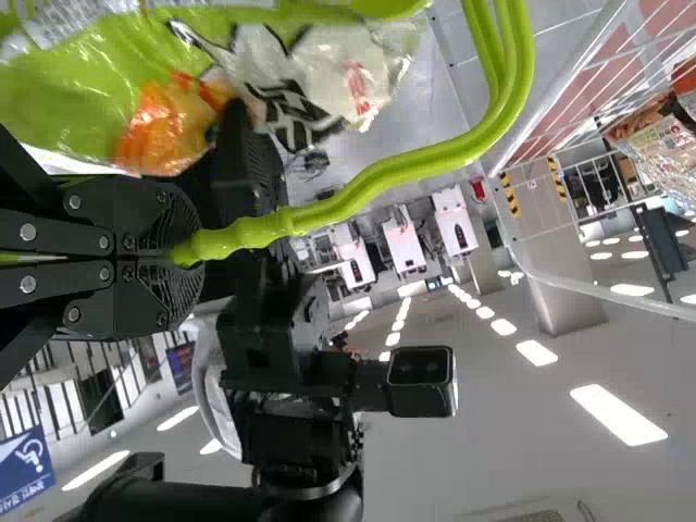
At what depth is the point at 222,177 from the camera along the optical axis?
23.0 centimetres

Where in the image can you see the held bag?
[293, 82]

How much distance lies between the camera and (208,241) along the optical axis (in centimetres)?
17.8
